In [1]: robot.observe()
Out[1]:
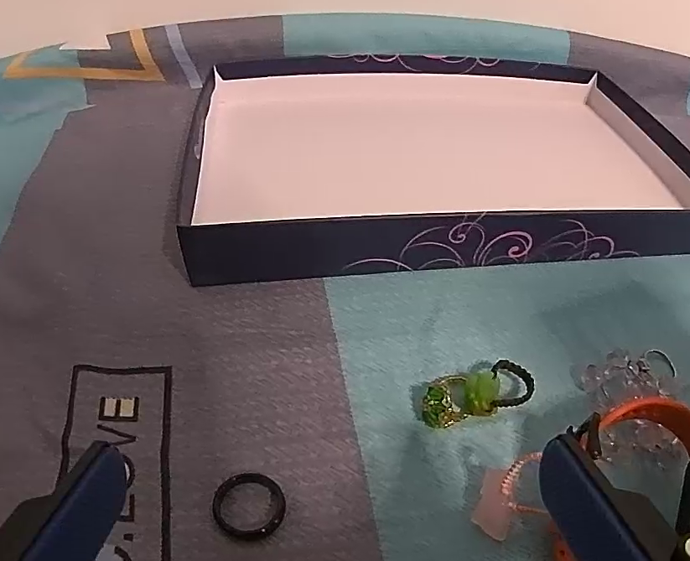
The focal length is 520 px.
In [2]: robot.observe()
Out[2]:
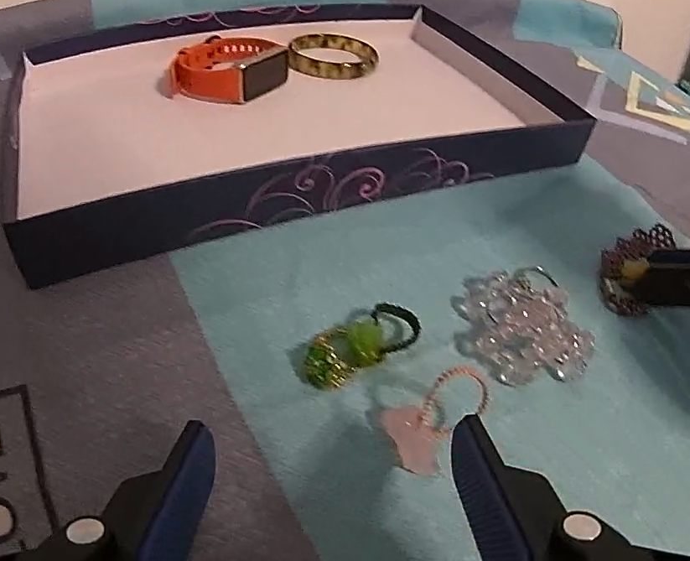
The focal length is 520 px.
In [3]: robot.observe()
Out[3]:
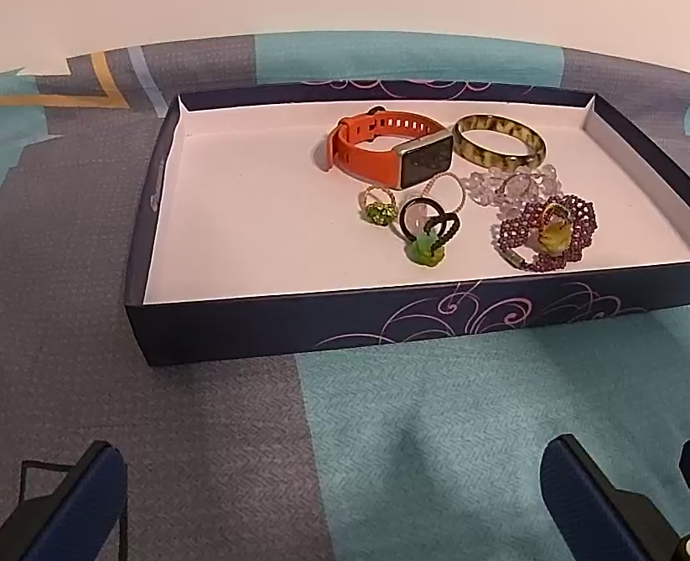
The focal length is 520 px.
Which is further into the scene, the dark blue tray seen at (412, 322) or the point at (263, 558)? dark blue tray seen at (412, 322)
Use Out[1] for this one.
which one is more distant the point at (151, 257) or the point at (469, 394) point at (151, 257)
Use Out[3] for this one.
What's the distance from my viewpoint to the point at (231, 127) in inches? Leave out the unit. 12.1
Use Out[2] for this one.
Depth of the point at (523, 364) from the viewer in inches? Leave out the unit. 6.8
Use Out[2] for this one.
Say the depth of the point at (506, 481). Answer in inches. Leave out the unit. 3.5
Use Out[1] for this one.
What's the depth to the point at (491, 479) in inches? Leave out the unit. 6.1
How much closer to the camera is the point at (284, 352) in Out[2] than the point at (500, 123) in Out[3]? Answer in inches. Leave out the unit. 6.4
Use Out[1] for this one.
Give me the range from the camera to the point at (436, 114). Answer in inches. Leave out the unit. 13.0
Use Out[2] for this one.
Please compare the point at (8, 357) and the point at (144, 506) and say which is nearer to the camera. point at (144, 506)
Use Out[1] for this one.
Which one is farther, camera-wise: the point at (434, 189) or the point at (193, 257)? point at (434, 189)
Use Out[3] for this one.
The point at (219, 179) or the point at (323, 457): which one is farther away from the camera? point at (219, 179)
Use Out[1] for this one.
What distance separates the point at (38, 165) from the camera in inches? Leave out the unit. 11.2
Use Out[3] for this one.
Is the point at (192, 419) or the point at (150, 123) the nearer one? point at (192, 419)
